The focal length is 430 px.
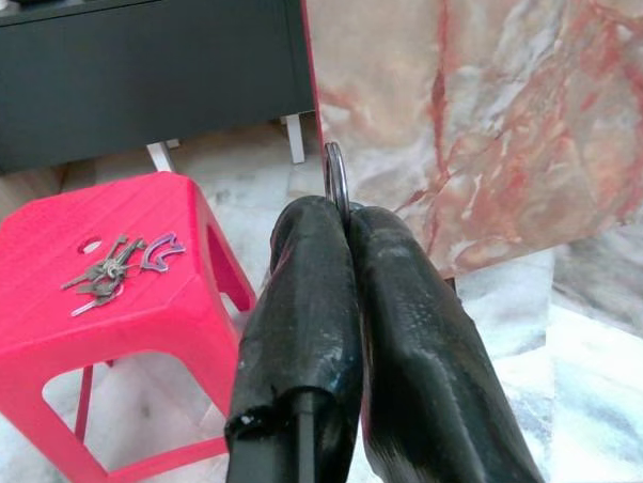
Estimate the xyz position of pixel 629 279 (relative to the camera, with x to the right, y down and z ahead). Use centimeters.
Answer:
(69.3, 8.5, 96.4)

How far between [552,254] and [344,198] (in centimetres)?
108.4

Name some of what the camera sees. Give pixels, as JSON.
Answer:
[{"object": "thin metal ring", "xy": [334, 182]}]

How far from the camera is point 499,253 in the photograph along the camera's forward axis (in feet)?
2.319

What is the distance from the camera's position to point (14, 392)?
491mm

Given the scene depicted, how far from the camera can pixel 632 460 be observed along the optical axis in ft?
2.361

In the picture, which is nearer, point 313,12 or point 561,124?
point 313,12

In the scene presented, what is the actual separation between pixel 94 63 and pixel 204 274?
723 millimetres

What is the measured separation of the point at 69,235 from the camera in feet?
1.831

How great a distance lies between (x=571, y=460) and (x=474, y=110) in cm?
61.3

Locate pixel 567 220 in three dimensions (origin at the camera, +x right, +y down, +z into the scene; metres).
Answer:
(0.404, -0.034, 0.702)

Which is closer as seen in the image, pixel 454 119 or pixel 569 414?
pixel 454 119

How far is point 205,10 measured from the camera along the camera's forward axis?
0.929m

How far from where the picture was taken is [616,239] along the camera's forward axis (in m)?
1.046

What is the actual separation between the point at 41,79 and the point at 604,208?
3.806ft

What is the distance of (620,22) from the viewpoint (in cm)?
48.9

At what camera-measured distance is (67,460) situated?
60.4 cm

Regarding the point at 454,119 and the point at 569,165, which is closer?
the point at 454,119
